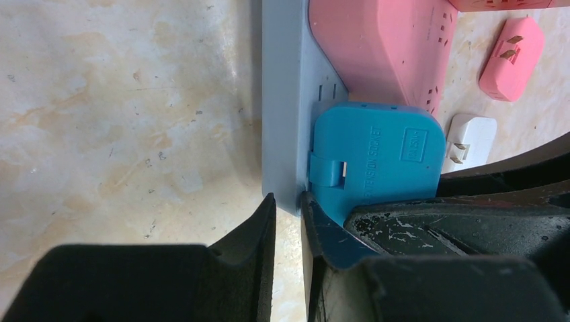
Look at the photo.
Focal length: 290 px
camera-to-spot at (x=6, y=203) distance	11.9 centimeters.
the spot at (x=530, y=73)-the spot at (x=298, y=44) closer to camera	The spot at (x=298, y=44).
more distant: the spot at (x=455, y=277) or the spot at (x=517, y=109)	The spot at (x=517, y=109).
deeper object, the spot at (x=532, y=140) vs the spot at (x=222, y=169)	The spot at (x=532, y=140).
